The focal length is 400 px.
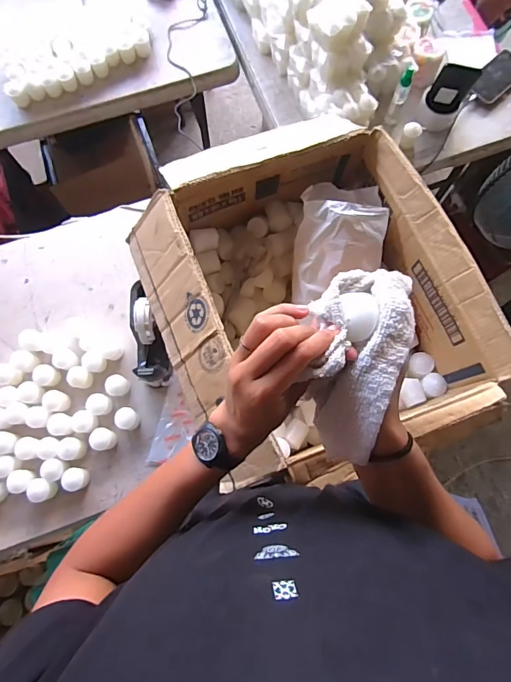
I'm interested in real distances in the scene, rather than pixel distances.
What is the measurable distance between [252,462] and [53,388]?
0.49 metres

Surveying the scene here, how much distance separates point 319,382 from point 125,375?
55.8 centimetres

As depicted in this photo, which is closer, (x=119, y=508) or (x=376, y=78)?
(x=119, y=508)

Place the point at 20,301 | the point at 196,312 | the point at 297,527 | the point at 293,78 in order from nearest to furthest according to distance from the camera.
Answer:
1. the point at 297,527
2. the point at 196,312
3. the point at 20,301
4. the point at 293,78

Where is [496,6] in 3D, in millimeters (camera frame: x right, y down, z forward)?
(743, -1030, 1247)

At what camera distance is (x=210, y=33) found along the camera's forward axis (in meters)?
1.04

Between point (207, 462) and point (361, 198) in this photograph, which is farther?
point (361, 198)

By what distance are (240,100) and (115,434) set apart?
175.3cm

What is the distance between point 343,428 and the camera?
1.084 feet

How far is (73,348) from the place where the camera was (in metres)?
0.80

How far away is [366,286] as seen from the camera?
331mm

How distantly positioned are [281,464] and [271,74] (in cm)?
96.0

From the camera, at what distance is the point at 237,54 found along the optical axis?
3.398 feet

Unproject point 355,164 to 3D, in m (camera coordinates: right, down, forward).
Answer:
(0.162, -0.287, 0.658)

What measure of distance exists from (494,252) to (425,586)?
1436 millimetres

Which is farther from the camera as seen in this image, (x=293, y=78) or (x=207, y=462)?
(x=293, y=78)

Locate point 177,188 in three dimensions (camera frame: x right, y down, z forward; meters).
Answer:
(-0.108, -0.211, 0.561)

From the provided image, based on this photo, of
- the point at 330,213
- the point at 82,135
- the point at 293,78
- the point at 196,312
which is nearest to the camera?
the point at 196,312

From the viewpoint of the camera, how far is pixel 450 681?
0.19m

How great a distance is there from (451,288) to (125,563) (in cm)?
51.6

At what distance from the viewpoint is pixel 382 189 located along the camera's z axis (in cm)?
62.4

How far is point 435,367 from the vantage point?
67.8 cm

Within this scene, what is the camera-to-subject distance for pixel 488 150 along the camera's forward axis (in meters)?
0.95
